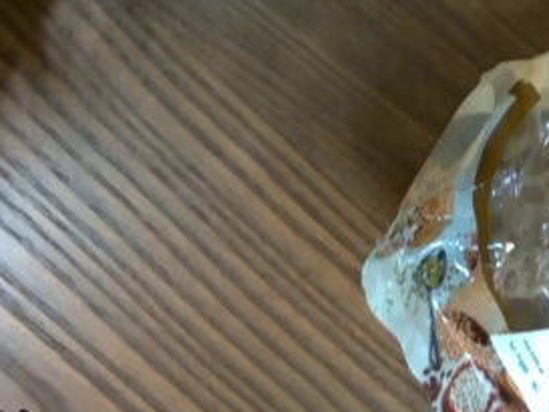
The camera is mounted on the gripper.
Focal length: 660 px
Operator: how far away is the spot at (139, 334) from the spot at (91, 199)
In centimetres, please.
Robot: 4.4 cm
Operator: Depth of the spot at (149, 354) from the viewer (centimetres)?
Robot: 21.0 cm
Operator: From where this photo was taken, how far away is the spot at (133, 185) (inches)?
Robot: 7.8 in
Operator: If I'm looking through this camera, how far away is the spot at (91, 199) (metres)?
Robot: 0.200 m
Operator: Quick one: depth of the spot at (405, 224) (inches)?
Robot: 6.2 in
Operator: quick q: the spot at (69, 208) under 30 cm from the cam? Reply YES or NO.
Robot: YES
